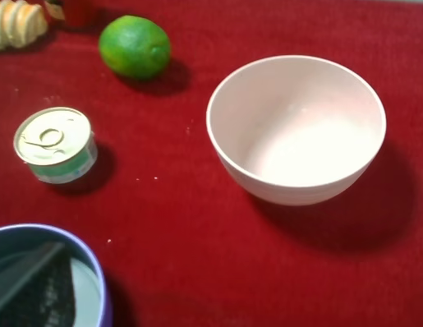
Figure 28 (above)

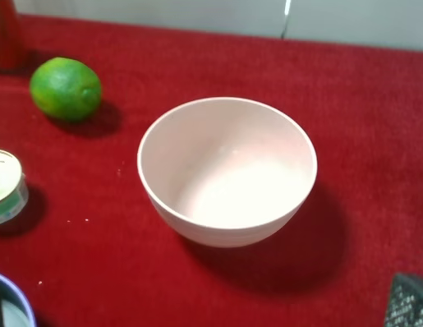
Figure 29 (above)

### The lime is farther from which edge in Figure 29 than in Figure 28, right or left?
right

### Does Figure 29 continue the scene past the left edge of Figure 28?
no

